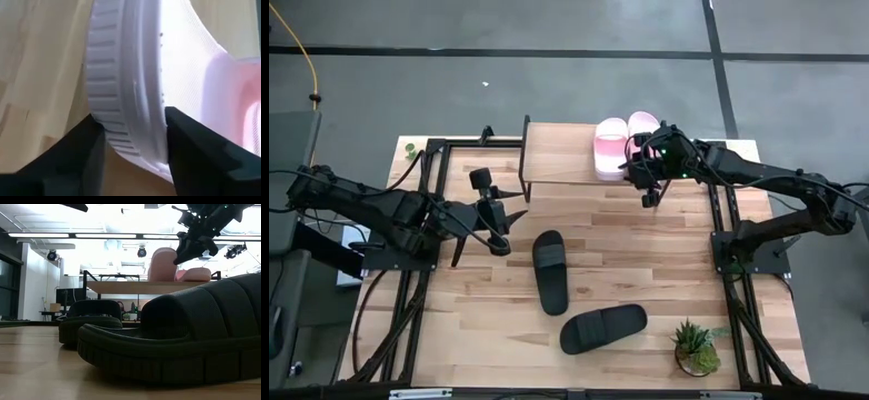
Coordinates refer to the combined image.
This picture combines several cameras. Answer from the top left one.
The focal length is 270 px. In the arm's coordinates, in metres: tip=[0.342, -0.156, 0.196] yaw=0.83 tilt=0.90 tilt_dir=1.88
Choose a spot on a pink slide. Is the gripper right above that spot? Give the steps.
Pink slide: pixel (189, 90)
Going straight down, the gripper lands at: (17, 156)
Gap right in the image ≈ 0.048 m
Gap up in the image ≈ 0.025 m
Image right, in the arm's axes = (cos(yaw), sin(yaw)) = (cos(0.83), sin(0.83)) = (0.675, 0.738)
Image up, in the arm's axes = (-sin(yaw), cos(yaw)) = (-0.738, 0.675)
Move = gap right * image right + gap up * image up = 0.048 * (0.675, 0.738) + 0.025 * (-0.738, 0.675) = (0.014, 0.052) m
Goal = tip + move = (0.342, -0.156) + (0.014, 0.052) = (0.356, -0.104) m
Length of the move = sqrt(0.014^2 + 0.052^2) = 0.054 m
Lined up (within 0.02 m)? 0.054 >= 0.02, so no
